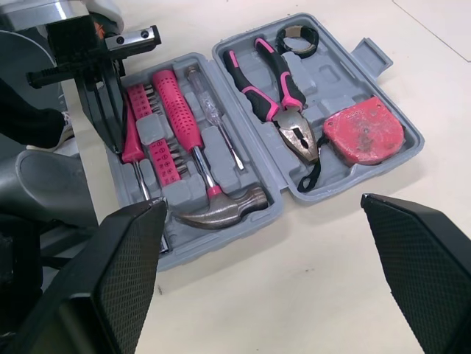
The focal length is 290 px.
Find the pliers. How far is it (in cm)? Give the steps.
Pixel: (293, 127)
Edges: (255, 115), (300, 90)
Size in pixels = sqrt((300 - 255)**2 + (115 - 90)**2) = 51 px
Real size ~ 4.8 cm
Depth = focal length * real size / size in pixels = 290 * 4.8 / 51 = 27.3 cm
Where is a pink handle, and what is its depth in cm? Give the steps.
Pixel: (182, 119)
Edges: (168, 114), (187, 106)
Size in pixels = sqrt((187 - 168)**2 + (114 - 106)**2) = 21 px
Real size ~ 2.0 cm
Depth = focal length * real size / size in pixels = 290 * 2.0 / 21 = 27.6 cm
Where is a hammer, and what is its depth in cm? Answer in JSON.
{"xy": [226, 212], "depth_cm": 22.4}
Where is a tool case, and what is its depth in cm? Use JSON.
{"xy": [335, 79], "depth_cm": 28.1}
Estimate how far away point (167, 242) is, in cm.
22.6
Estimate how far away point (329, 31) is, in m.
0.33
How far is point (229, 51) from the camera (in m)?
0.30
